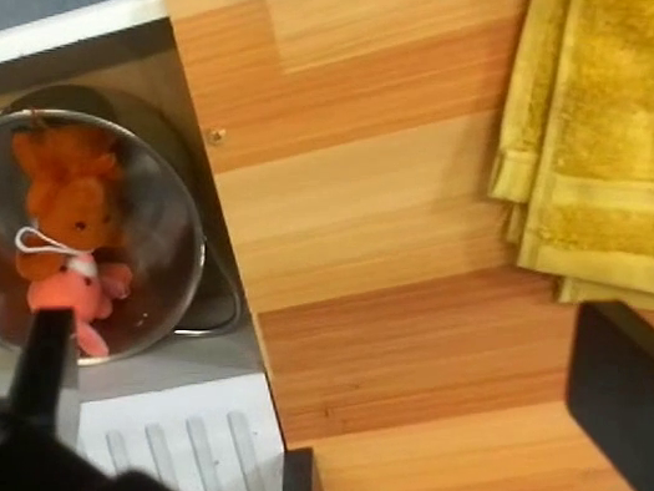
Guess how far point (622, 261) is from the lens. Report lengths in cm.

34.4

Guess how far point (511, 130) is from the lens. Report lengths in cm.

33.8

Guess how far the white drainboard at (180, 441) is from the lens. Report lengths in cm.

39.2

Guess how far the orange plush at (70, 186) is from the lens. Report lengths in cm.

41.4

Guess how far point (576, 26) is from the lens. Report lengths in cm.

32.1

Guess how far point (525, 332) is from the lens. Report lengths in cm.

37.1

